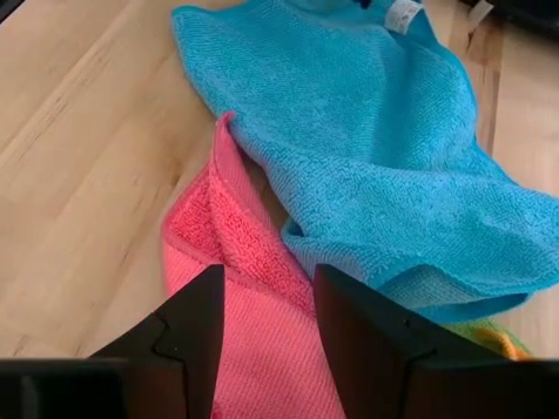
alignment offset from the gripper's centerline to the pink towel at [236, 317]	1.2 centimetres to the left and 5.2 centimetres down
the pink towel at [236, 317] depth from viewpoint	17.7 centimetres
